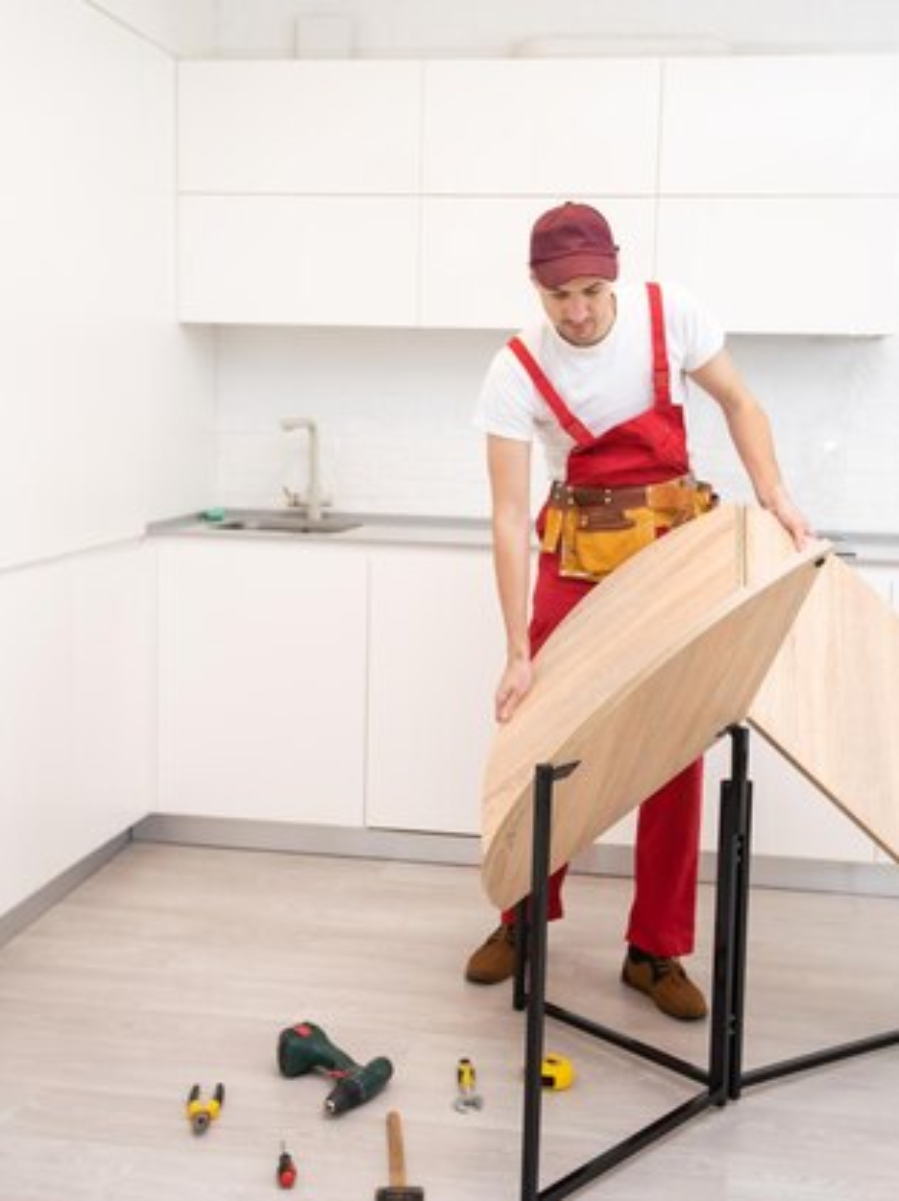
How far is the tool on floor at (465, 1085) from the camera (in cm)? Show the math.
Endpoints: (467, 1057), (467, 1113)
True span ≈ 10.3 cm
Apparent span = 1113 − 1057 = 56 px
Focal length ≈ 1510 px
Distance from the camera = focal length × true span / apparent span = 1510 × 10.3 / 56 = 277.7 cm
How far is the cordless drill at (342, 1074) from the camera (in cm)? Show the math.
Endpoints: (277, 1038), (385, 1089)
True span ≈ 22.4 cm
Apparent span = √((385 − 277)² + (1089 − 1038)²) = 119 px
Distance from the camera = focal length × true span / apparent span = 1510 × 22.4 / 119 = 284.2 cm
